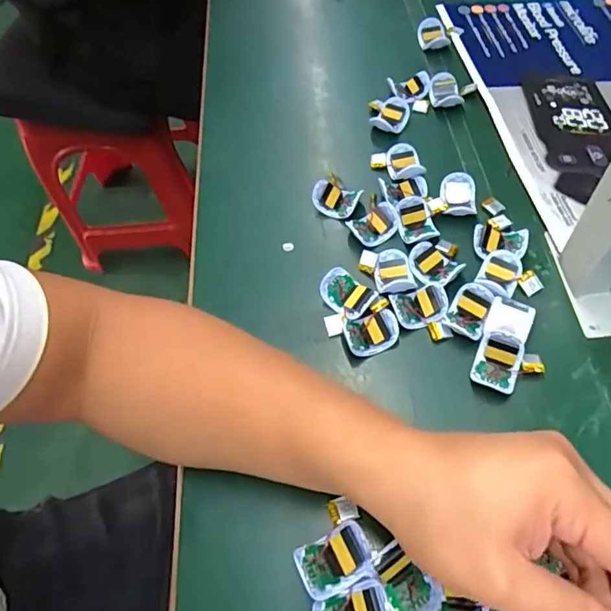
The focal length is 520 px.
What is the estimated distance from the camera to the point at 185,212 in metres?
1.212

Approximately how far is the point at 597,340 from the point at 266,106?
0.413 metres

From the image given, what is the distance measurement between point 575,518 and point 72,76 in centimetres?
98.6

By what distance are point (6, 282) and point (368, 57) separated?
1.389 ft

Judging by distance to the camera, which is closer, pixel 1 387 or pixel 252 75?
pixel 1 387

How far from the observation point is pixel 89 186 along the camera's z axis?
1.628m

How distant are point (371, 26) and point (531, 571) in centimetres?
57.8

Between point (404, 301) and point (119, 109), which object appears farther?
point (119, 109)

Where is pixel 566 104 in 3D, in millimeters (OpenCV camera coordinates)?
(266, -204, 490)

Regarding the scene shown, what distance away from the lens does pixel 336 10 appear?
0.619 metres

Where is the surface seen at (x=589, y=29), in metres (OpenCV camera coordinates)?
(0.332, -0.322, 0.551)

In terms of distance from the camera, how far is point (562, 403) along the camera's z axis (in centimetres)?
35.7

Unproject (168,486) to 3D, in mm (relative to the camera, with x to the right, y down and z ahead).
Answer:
(-122, 162, 508)

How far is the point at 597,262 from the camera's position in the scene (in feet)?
1.125

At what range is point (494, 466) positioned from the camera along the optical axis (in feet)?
0.780

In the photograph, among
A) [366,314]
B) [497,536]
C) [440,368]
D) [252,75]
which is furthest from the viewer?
[252,75]

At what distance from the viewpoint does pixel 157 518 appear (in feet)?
1.606

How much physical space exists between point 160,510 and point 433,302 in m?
0.304

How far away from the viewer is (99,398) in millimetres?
337

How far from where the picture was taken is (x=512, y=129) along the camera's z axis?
472 millimetres

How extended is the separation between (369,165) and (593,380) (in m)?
0.264

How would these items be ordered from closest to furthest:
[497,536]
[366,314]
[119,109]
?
[497,536] < [366,314] < [119,109]

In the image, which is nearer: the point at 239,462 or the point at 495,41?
the point at 239,462
